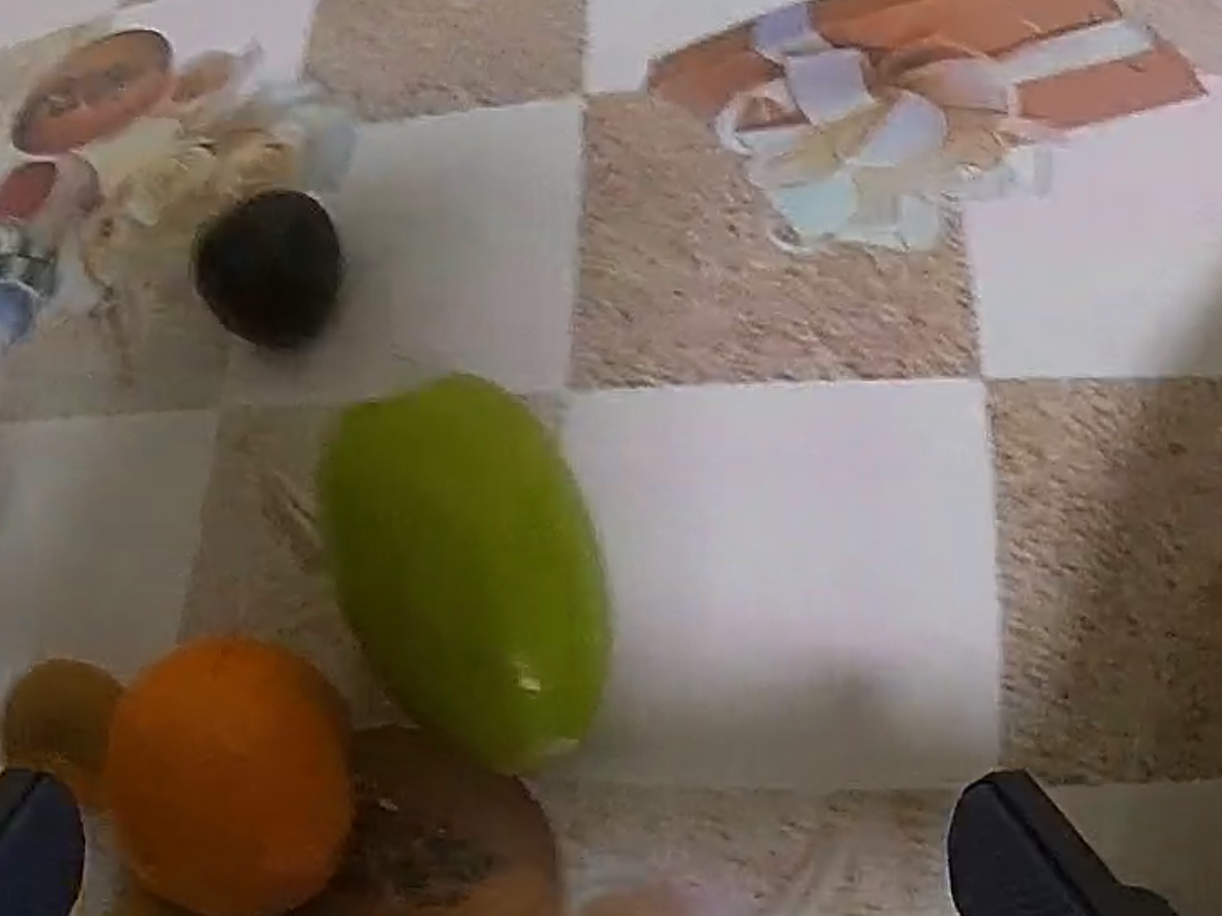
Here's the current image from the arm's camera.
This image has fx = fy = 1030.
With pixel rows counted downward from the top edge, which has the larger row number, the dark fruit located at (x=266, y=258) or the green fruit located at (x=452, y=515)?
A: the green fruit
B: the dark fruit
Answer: A
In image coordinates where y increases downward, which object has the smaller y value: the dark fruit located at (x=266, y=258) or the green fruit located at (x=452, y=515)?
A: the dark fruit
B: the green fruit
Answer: A
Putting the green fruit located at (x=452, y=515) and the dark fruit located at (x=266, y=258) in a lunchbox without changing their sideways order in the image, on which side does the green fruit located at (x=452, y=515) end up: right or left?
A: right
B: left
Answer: A
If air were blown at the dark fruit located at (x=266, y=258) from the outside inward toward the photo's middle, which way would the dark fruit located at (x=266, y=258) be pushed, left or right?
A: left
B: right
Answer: B
